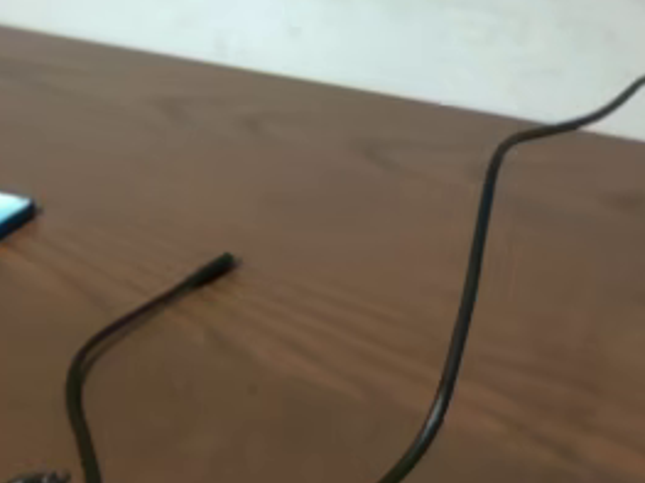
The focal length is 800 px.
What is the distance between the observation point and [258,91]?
725 mm

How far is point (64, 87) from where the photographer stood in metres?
0.756

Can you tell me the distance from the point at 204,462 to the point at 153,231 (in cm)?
20.7

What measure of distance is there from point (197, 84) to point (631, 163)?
393 mm

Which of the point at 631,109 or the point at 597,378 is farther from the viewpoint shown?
the point at 631,109

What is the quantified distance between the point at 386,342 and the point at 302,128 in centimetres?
28.4

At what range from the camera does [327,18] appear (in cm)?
70.2

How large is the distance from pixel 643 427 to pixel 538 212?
198mm

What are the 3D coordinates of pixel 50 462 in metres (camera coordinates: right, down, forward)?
(-0.113, 0.093, 0.354)

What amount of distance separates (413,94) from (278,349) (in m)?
0.349

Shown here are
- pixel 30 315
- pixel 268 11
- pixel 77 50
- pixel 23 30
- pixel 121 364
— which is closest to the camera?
pixel 121 364

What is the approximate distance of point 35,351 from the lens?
1.379 feet

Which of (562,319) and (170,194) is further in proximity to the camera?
(170,194)

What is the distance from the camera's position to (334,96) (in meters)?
0.705

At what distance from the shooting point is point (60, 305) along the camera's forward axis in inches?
17.93

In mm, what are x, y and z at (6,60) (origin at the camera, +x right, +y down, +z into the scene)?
(-306, -179, 826)

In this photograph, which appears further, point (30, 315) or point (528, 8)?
point (528, 8)

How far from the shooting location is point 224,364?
401mm

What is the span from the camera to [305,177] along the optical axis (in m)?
0.569

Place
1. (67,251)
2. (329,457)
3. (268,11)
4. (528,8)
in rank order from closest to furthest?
(329,457) < (67,251) < (528,8) < (268,11)

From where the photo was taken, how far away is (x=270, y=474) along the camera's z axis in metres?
0.337

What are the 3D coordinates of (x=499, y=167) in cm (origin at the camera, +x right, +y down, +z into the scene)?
(12.9, -5.4, 56.7)

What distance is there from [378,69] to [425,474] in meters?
0.443
